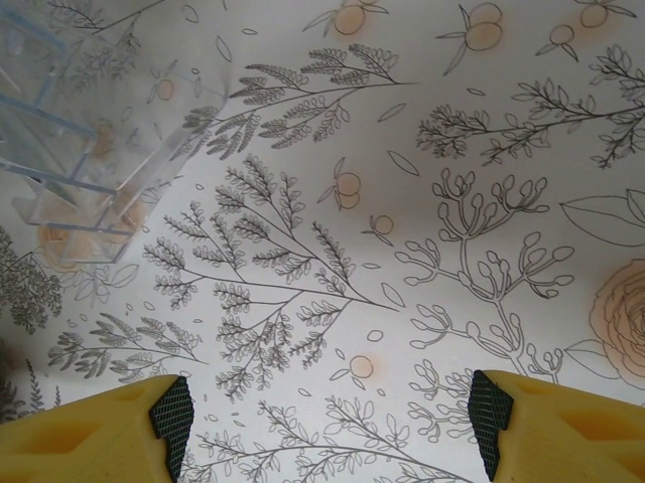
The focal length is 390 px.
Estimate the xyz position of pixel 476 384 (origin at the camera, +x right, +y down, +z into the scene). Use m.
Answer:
(0.035, 0.033, 0.090)

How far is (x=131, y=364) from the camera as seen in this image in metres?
0.196

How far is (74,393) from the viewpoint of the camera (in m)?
0.213

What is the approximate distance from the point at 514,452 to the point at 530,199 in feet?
0.262

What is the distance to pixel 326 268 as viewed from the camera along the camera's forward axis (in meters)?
0.153

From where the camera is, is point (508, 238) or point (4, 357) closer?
point (508, 238)

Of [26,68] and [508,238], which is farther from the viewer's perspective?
[26,68]

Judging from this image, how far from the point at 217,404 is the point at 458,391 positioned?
4.15 inches

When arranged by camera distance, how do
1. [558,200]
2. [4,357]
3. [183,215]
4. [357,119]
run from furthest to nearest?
[4,357], [183,215], [357,119], [558,200]

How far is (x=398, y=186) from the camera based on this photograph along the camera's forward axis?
141mm

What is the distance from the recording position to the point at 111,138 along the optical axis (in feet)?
0.626

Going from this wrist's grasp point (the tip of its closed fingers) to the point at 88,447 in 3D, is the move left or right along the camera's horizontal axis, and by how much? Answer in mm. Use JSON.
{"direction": "left", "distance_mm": 39}

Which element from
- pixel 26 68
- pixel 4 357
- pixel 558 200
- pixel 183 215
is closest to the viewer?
pixel 558 200

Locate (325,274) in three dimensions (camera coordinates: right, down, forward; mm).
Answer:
(0, 13, 154)

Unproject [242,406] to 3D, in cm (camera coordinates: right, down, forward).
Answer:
(-3.7, 7.3, 17.2)

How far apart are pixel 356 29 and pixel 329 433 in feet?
0.510

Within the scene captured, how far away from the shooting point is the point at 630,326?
0.117 metres

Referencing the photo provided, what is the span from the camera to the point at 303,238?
0.512 ft

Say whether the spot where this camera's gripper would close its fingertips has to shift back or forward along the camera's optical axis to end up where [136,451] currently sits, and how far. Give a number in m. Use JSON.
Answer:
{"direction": "back", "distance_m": 0.024}

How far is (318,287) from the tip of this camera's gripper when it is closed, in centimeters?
6.4

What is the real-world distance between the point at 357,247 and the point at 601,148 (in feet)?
0.273

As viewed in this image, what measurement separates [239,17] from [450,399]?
17.0 cm

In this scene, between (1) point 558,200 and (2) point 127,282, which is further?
(2) point 127,282

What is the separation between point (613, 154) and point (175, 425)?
0.459 feet

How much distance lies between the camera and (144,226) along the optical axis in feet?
0.612

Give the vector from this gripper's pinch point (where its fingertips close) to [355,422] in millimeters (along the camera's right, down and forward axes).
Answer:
(10, 35, 59)

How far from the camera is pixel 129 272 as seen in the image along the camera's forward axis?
19.2 centimetres
